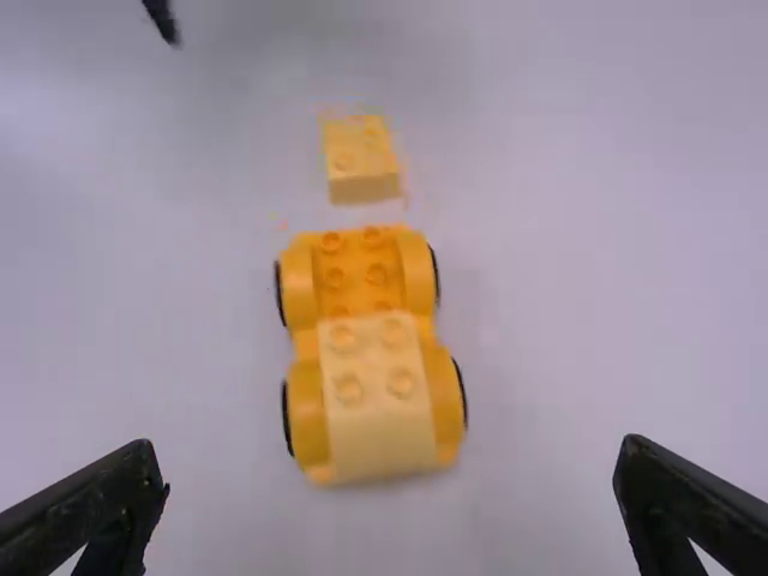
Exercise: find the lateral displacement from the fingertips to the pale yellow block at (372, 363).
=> 0.5 centimeters left
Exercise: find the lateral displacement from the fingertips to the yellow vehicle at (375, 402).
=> 0.4 centimeters left
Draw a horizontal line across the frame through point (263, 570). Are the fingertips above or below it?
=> above
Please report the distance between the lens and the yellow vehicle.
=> about 14.3 centimeters
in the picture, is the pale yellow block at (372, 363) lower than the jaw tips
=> no
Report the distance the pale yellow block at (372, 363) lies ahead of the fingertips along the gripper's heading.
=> about 5.4 centimeters
